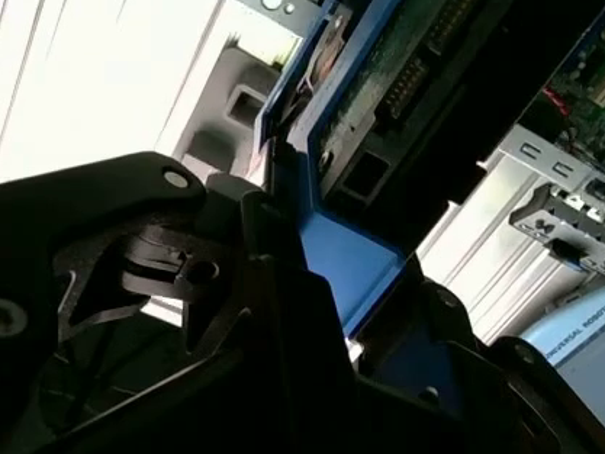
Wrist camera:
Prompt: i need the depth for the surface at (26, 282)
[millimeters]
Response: 73 millimeters

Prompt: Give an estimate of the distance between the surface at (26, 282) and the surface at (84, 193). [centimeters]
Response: 2.3 centimeters

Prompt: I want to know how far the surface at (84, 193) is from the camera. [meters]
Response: 0.092 meters

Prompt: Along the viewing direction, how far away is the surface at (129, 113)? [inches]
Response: 18.4 inches

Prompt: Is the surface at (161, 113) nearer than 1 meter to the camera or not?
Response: yes

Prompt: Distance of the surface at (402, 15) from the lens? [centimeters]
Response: 13.9 centimeters

